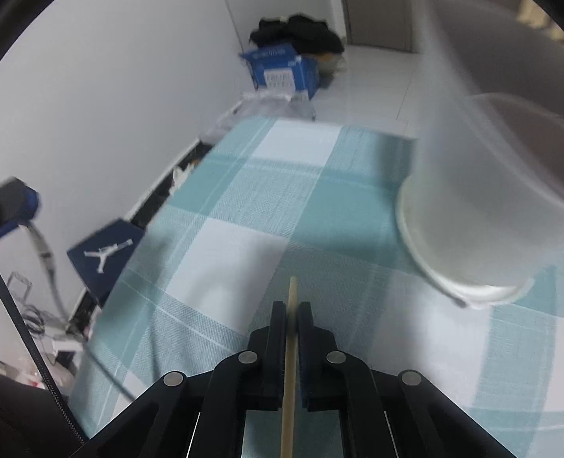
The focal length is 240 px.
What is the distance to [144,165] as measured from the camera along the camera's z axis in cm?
79.5

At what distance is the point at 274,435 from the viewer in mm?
96

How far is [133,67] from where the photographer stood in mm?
593

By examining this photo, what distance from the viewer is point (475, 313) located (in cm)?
10.6

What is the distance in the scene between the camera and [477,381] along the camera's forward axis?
0.273 ft

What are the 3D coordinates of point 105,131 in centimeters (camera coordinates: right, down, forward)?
(-59.6, -34.0, 61.1)

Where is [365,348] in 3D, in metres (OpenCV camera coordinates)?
(0.045, 0.065, 0.115)

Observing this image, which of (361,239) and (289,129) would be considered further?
(289,129)

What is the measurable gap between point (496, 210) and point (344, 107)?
116.6cm

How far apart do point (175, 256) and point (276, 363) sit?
136mm

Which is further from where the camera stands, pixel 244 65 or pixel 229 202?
pixel 244 65

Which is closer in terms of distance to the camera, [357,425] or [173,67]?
[357,425]

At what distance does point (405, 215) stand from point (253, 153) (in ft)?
0.502

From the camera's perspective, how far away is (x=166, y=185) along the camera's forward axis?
89.4 cm

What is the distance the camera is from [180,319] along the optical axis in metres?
0.148

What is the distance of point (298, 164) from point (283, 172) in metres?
0.015

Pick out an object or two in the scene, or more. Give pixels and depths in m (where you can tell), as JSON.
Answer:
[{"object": "cloth", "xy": [222, 257], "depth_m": 0.168}, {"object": "holder", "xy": [482, 218], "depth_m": 0.067}, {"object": "wooden chopstick", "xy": [290, 371]}]

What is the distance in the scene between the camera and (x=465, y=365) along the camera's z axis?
9.1 centimetres
